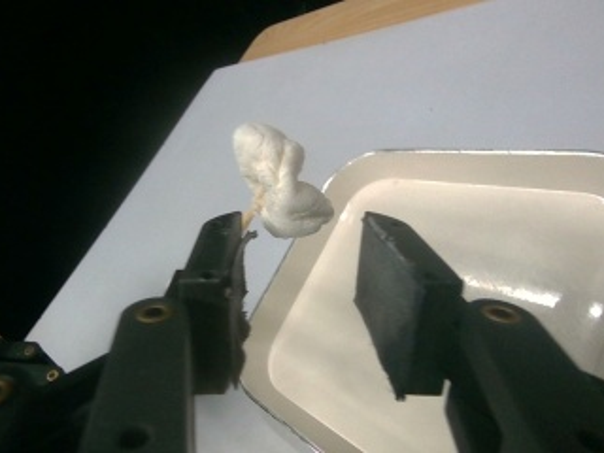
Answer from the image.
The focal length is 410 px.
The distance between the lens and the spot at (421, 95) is two hundred seventy-one millimetres.
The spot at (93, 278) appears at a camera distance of four hundred thirteen millimetres.
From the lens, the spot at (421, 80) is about two hundred seventy-eight millimetres away.
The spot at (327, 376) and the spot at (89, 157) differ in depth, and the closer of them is the spot at (327, 376).
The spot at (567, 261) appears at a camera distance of one hundred sixty-eight millimetres.
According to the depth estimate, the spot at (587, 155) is one hundred sixty-eight millimetres from the camera.
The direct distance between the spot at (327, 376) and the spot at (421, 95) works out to one hundred eighty-three millimetres.
